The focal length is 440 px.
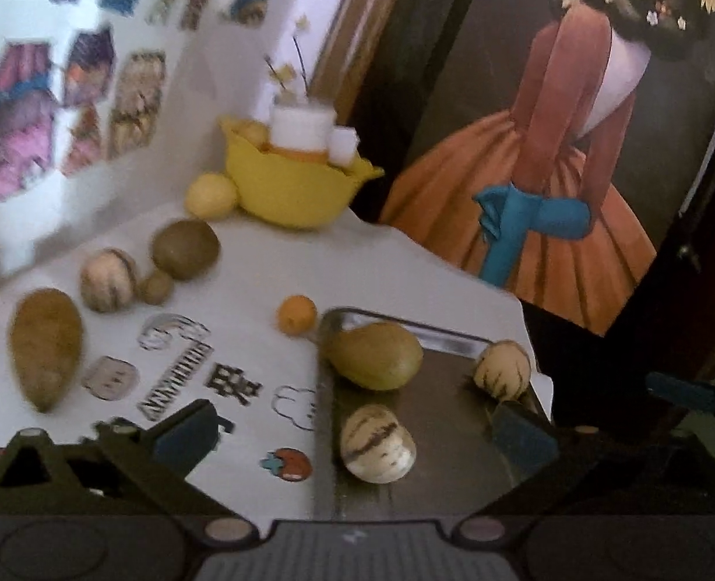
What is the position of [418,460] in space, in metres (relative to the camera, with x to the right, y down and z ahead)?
(0.044, 0.121, 0.290)

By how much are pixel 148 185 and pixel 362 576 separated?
47.2 cm

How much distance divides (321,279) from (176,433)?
37.1 centimetres

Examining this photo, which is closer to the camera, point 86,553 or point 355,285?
point 86,553

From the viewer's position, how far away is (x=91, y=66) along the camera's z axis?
25.6 cm

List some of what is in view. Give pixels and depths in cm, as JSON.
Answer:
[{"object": "green-yellow mango", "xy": [375, 356], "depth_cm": 31.8}, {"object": "striped fruit", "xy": [108, 280], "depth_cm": 28.0}, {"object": "kiwi", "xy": [186, 248], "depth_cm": 35.6}, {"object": "yellow bowl", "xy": [293, 187], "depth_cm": 49.4}, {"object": "metal tray", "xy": [445, 420], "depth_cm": 33.7}, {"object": "long brown fruit", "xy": [46, 356], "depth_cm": 19.4}]

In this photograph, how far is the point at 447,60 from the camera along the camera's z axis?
748 millimetres

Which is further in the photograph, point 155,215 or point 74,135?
point 155,215

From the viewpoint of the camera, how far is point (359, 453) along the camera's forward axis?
0.24m

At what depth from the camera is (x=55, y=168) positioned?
268mm

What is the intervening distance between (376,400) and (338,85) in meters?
0.48

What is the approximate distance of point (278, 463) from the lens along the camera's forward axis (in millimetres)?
248

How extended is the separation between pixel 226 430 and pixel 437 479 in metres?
0.15

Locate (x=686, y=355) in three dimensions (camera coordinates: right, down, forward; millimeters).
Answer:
(713, 137, 732)

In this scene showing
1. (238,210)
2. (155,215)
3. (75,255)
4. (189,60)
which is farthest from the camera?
(238,210)

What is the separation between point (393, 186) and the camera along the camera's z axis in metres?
0.88

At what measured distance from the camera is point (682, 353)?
74.4 cm

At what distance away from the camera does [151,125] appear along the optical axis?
38.1 centimetres
